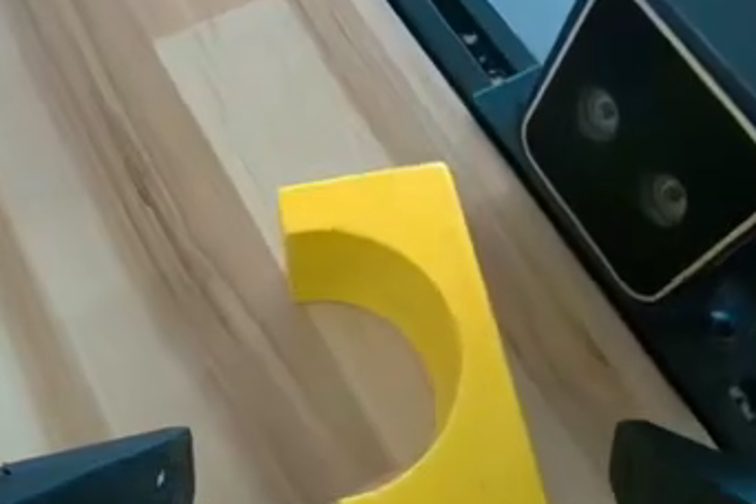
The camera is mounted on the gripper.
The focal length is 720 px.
Query: Check the distance from my fingertips to the yellow block.
Result: 33 millimeters
